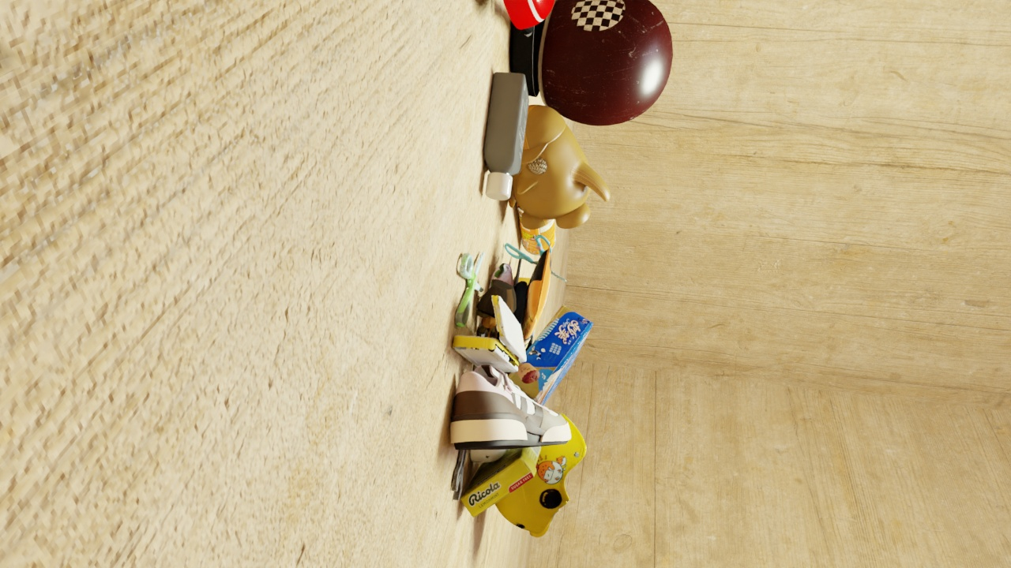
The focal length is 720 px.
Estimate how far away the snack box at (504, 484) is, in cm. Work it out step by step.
Edge pixels: (461, 502), (539, 449)
Actual size ≈ 15.7 cm
Size in the image = √((539 - 461)² + (502 - 449)²) = 94 px
Depth = focal length · actual size / size in the image = 720 · 15.7 / 94 = 120.3 cm
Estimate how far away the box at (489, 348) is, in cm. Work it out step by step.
Edge pixels: (504, 300), (456, 352)
Actual size ≈ 10.0 cm
Size in the image = √((504 - 456)² + (352 - 300)²) = 71 px
Depth = focal length · actual size / size in the image = 720 · 10.0 / 71 = 101.4 cm
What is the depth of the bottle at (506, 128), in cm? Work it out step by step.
Edge pixels: (512, 72), (497, 200)
Actual size ≈ 18.7 cm
Size in the image = √((512 - 497)² + (200 - 72)²) = 129 px
Depth = focal length · actual size / size in the image = 720 · 18.7 / 129 = 104.4 cm
